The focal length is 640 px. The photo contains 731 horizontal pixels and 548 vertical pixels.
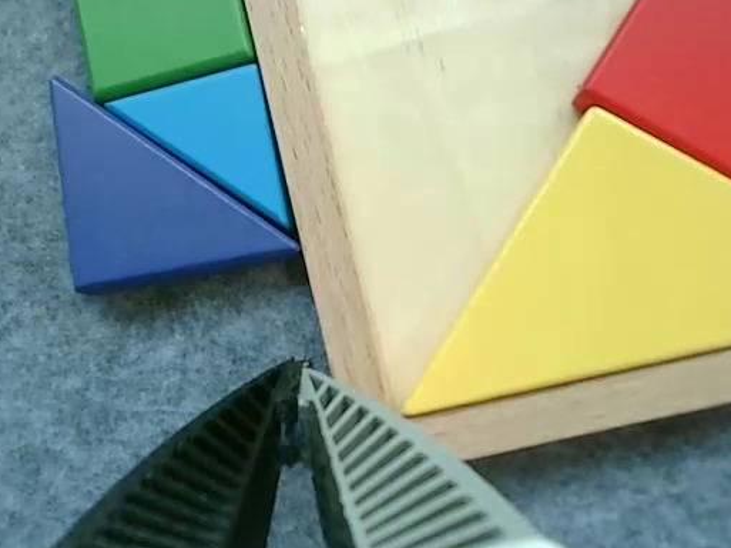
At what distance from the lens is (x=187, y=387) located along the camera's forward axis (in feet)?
0.438

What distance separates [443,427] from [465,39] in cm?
7.7

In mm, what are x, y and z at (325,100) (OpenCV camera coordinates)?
(-8, -36, 134)

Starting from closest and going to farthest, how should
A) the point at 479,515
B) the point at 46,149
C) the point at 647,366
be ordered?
the point at 479,515, the point at 647,366, the point at 46,149

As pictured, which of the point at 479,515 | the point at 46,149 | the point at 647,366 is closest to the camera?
the point at 479,515

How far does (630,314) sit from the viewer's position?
0.119 m

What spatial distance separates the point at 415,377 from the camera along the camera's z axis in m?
0.127

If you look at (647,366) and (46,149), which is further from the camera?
(46,149)

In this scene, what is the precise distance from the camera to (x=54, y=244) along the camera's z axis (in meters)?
0.138

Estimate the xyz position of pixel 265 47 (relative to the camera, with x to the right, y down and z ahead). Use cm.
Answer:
(-2.0, -4.5, 13.0)

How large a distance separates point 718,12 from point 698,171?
1.16 inches

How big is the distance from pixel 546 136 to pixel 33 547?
0.137m

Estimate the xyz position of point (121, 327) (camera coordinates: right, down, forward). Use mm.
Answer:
(-52, 11, 136)

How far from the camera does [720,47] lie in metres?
0.121

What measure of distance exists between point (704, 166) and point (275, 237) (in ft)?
0.263

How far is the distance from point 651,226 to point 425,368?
49mm

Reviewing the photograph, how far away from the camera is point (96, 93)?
0.131 meters

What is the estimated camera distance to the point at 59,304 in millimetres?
137

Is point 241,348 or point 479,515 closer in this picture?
point 479,515

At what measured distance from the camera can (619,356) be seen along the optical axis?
0.390 feet

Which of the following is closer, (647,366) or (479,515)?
(479,515)

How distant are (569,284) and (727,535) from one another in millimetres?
57

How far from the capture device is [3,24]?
14.3 cm
